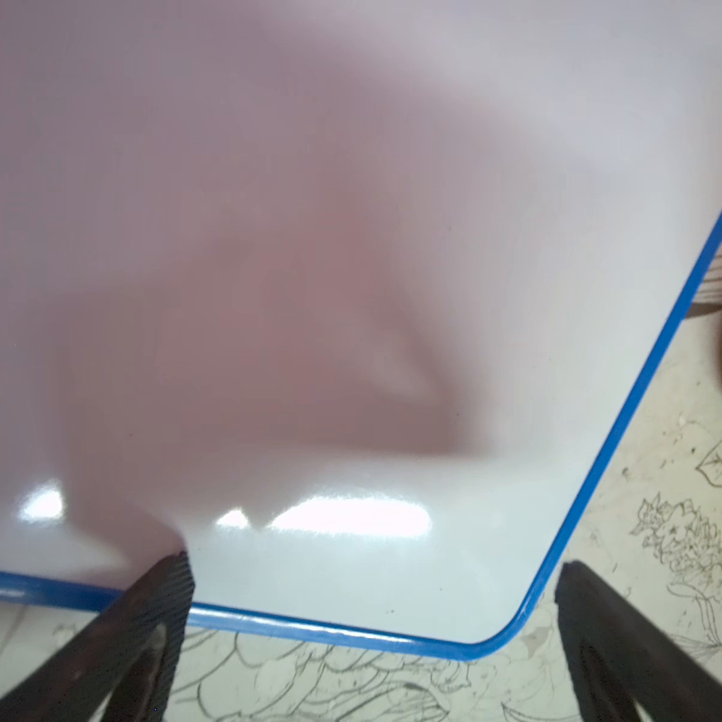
- Up or down in image to aim the fingers at the thin blue-rimmed white whiteboard located at column 316, row 249: up
- axial distance tip to the thin blue-rimmed white whiteboard located at column 316, row 249 (cm): 3.1
- the thin blue-rimmed white whiteboard located at column 316, row 249 L/R of the jaws: left
